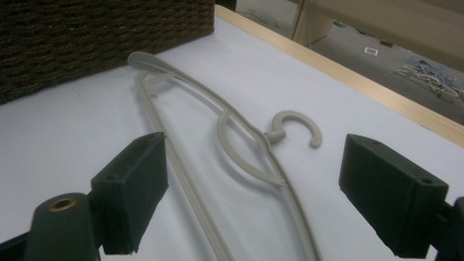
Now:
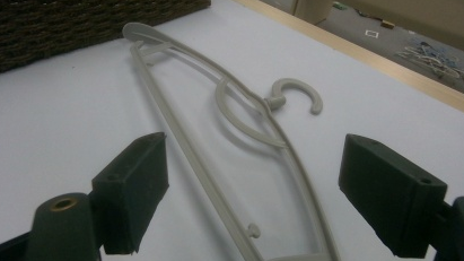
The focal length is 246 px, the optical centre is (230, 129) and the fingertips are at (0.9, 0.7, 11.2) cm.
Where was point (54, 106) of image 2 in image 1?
[59, 137]
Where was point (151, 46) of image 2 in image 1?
[155, 76]
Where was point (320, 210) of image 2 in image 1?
[318, 253]
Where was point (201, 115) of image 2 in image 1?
[202, 148]
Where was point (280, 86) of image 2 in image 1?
[280, 119]
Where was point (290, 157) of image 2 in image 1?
[290, 196]
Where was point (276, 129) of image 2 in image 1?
[275, 165]
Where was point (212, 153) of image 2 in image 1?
[212, 189]
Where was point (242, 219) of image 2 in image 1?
out of view
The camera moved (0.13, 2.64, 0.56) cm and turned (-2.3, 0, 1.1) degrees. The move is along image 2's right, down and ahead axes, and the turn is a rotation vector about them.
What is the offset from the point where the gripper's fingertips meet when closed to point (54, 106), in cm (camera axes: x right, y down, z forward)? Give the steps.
Match in image 1: (59, 137)
Lens distortion: small
Without the rotation = (59, 137) rotated by (2.3, 0, -1.1) degrees = (59, 130)
Shift in y = 130 − 106 = 24 px
Pixels from centre = 130 − 129 = 1 px
Depth = (focal length × move down − pixels from centre × move ahead) ÷ shift = (246 × 2.64 − 1 × 0.56) ÷ 24 = (649.44 − 0.56) ÷ 24 = 648.88 ÷ 24 = 27.0 cm
Right of the camera ≈ -19.5 cm
Down from the camera ≈ -2.6 cm
From the fingertips = (right, down, depth) − fingertips = (-19.5, -2.6, 27.0) − (0.9, 0.7, 11.2) = (-20.4, -3.3, 15.8) cm
Between the fingers? no
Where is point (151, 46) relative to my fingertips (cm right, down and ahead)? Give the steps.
Match in image 1: (155, 76)
Lens distortion: small
Without the rotation = (155, 76) rotated by (2.3, 0, -1.1) degrees = (153, 67)
Shift in y = 67 − 46 = 21 px
Pixels from centre = 67 − 129 = -62 px
Depth = (focal length × move down − pixels from centre × move ahead) ÷ shift = (246 × 2.64 − (-62) × 0.56) ÷ 21 = (649.44 − (-34.72)) ÷ 21 = 684.16 ÷ 21 = 32.6 cm
Right of the camera = (x − centre x) × depth ÷ focal length = (151 − 230) × 32.6 ÷ 246 = -10.5 cm
Down from the camera = (y − centre y) × depth ÷ focal length = (46 − 129) × 32.6 ÷ 246 = -11.0 cm
From the fingertips = (right, down, depth) − fingertips = (-10.5, -11.0, 32.6) − (0.9, 0.7, 11.2) = (-11.4, -11.7, 21.4) cm
Between the fingers? no
